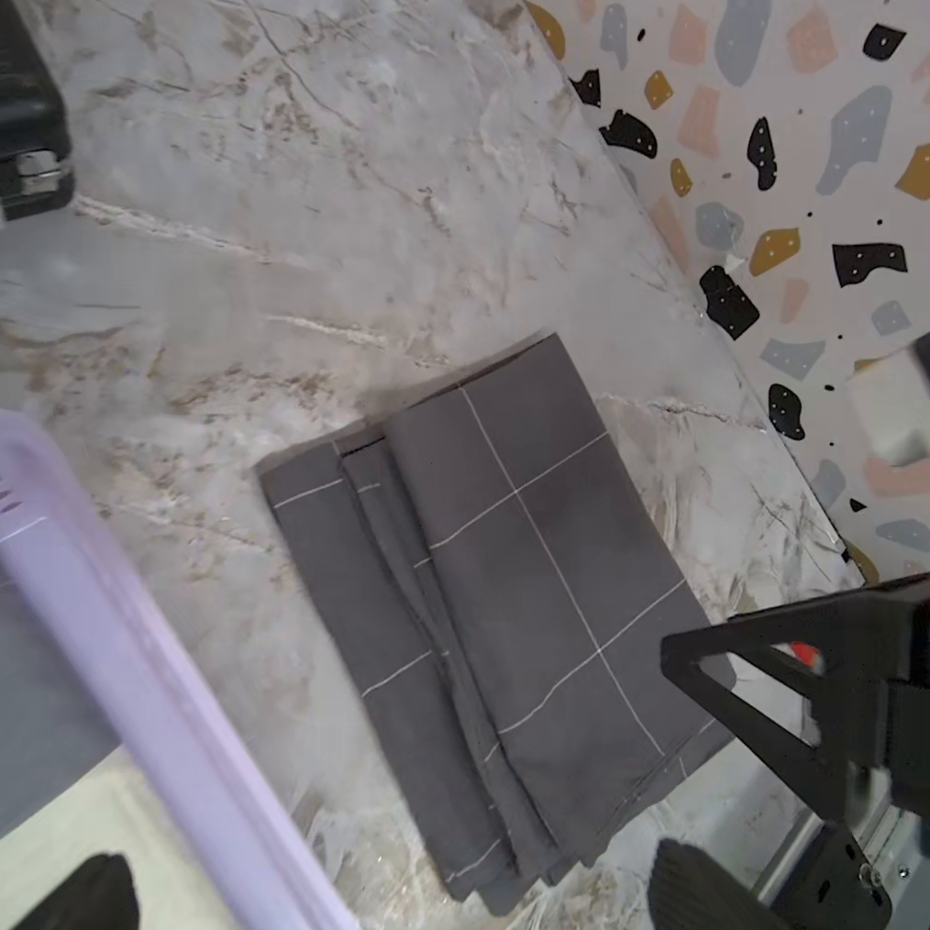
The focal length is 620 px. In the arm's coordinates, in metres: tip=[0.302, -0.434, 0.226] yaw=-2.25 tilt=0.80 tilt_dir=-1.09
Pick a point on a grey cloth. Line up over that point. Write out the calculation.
Grey cloth: at (492, 580)
Spot straight below the gripper: (222, 748)
Gap right in the image ~ 0.138 m
Gap up in the image ~ 0.078 m
Image right, in the arm's axes = (cos(yaw), sin(yaw)) = (cos(-2.25), sin(-2.25)) = (-0.628, -0.778)
Image up, in the arm's axes = (-sin(yaw), cos(yaw)) = (0.778, -0.628)
Move = gap right * image right + gap up * image up = 0.138 * (-0.628, -0.778) + 0.078 * (0.778, -0.628) = (-0.026, -0.156) m
Target = tip + move = (0.302, -0.434) + (-0.026, -0.156) = (0.276, -0.590) m
Length of the move = sqrt((-0.026)**2 + (-0.156)**2) = 0.158 m
Lined up before the move (within 0.02 m)? 0.158 >= 0.02, so no
